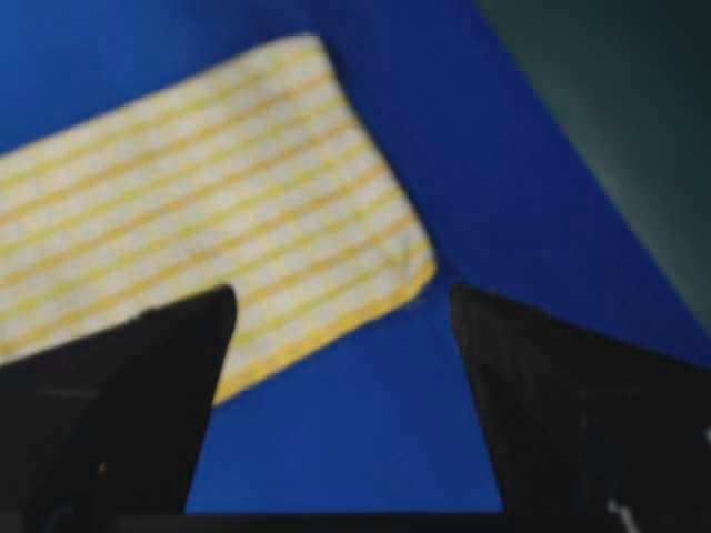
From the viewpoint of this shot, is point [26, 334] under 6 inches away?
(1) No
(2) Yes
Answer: (1)
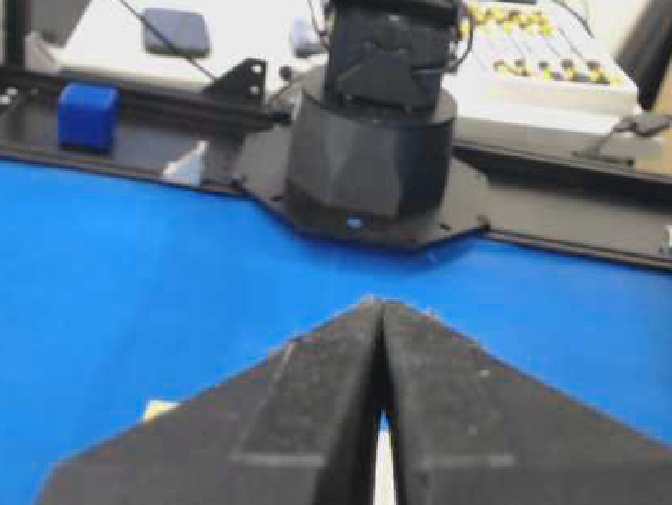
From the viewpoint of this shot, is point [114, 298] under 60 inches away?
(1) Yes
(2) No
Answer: (1)
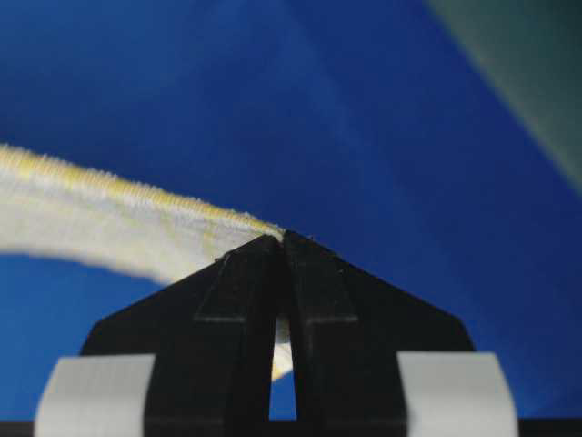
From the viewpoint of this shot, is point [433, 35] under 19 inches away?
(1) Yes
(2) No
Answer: (1)
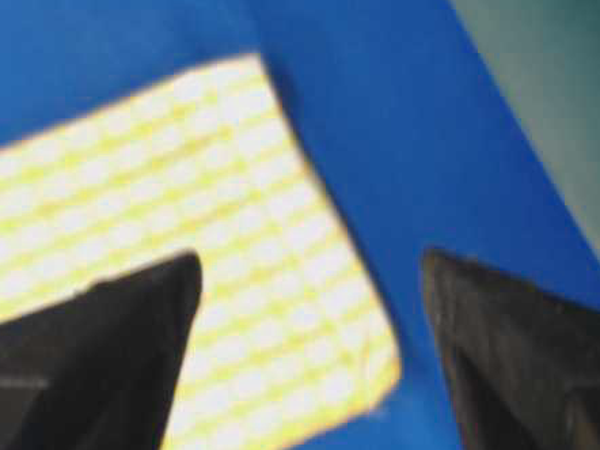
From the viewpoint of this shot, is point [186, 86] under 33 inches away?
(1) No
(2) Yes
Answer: (2)
